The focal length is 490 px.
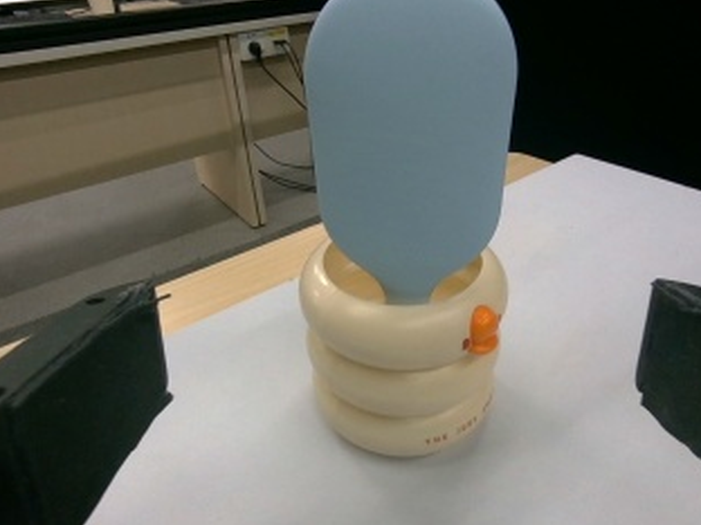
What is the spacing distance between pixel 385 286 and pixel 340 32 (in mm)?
104

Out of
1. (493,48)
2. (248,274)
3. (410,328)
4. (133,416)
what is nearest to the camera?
(133,416)

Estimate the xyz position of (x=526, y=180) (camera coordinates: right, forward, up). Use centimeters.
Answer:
(20.3, 55.3, 9.4)

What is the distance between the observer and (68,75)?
54.04 inches

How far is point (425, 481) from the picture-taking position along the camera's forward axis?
0.250m

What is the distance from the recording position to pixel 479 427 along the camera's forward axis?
27.5 centimetres

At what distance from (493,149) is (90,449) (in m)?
0.148

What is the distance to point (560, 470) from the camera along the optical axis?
0.824 ft

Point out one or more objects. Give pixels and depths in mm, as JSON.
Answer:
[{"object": "cream ribbed holder", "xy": [403, 366], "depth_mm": 215}, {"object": "light-blue hairbrush", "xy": [407, 135], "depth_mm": 164}]

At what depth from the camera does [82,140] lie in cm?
146.4

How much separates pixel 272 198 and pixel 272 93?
518mm

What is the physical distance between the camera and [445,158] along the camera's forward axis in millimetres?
168

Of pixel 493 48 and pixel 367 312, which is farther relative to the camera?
pixel 367 312

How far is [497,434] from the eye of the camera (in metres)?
0.271

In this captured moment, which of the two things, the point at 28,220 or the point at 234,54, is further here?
the point at 28,220

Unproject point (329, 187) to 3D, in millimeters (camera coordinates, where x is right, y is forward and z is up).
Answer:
(-8, 186, 29)

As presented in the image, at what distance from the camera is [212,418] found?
292 mm

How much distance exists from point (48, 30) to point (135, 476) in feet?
2.966
